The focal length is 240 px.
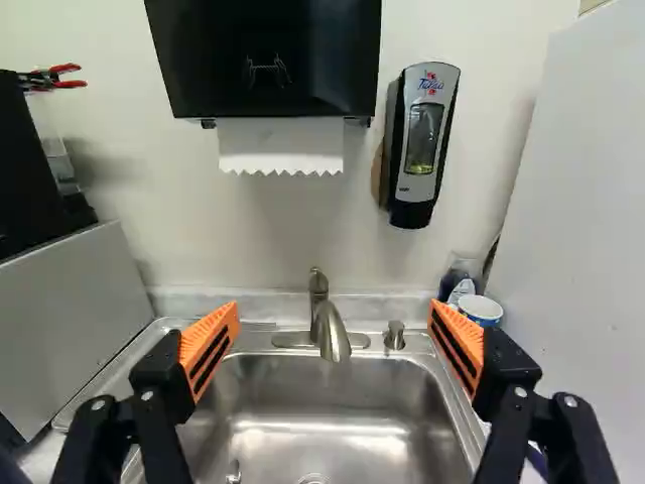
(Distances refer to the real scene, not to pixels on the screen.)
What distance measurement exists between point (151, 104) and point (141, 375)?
0.650 metres

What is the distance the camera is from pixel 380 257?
0.654 m

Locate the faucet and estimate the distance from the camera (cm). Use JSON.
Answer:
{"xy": [330, 328], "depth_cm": 40.2}

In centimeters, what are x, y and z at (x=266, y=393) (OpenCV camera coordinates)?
(-17.6, 36.9, 63.7)

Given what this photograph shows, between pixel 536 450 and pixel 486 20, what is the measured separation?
0.757 metres

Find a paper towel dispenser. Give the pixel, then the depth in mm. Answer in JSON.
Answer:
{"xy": [264, 59], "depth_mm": 302}

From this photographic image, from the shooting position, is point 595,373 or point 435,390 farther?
point 435,390

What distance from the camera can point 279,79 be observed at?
1.022 feet

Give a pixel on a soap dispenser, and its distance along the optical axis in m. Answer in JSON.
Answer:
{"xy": [421, 141], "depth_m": 0.448}

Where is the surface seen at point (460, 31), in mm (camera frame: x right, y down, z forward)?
(240, -422, 444)

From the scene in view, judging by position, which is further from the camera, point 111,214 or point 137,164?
point 111,214

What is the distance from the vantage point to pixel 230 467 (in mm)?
552

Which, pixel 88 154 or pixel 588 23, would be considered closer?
pixel 588 23

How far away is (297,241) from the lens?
64.5 cm

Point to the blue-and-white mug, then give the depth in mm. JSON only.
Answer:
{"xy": [480, 309], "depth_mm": 534}

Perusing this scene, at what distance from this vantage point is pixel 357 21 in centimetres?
28.5

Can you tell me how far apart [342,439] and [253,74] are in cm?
77.1

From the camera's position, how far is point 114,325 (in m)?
0.559

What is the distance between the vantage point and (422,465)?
53.4 centimetres

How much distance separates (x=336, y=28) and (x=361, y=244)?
43.8 centimetres

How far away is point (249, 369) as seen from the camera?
2.023 feet
